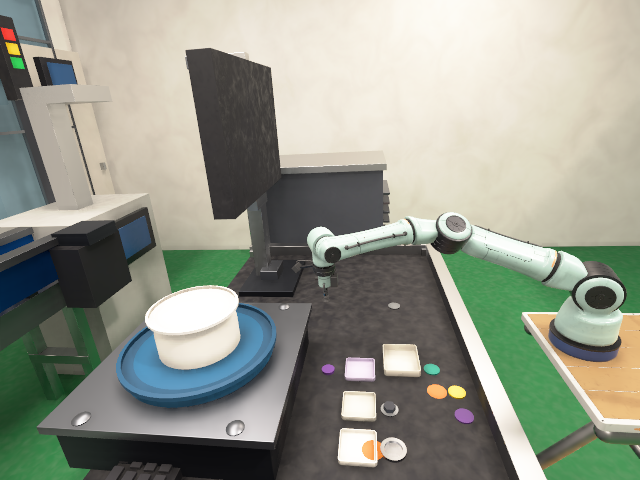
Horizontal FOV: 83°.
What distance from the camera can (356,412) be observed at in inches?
42.57

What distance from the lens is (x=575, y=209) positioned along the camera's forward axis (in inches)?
156.23

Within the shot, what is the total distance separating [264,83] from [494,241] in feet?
4.516

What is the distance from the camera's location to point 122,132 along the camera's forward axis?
4.278 metres

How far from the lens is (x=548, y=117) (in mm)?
3682

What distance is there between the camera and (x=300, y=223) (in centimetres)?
229.8

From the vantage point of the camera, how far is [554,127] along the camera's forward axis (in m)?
3.707

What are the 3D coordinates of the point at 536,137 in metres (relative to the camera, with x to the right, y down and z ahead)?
(2.231, -1.056, 3.761)

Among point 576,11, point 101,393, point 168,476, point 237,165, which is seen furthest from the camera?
point 576,11

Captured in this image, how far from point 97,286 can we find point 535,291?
3388 millimetres

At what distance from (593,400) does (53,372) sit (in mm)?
2798

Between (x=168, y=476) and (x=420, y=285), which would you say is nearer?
(x=168, y=476)

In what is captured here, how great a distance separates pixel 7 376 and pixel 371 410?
285.2cm

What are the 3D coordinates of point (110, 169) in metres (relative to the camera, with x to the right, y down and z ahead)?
(-2.563, -0.862, 4.464)

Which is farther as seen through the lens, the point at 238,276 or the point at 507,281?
the point at 507,281

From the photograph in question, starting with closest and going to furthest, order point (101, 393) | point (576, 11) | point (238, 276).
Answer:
point (101, 393), point (238, 276), point (576, 11)

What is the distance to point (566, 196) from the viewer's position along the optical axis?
3931 millimetres

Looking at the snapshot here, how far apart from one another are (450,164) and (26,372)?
163.99 inches

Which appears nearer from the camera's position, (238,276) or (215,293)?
(215,293)

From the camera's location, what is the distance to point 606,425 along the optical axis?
82.9 centimetres

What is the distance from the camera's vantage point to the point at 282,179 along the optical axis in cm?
221.1

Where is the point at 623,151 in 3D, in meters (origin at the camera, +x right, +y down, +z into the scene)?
(3.085, -0.899, 3.709)

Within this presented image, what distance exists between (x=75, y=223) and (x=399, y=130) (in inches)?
120.93
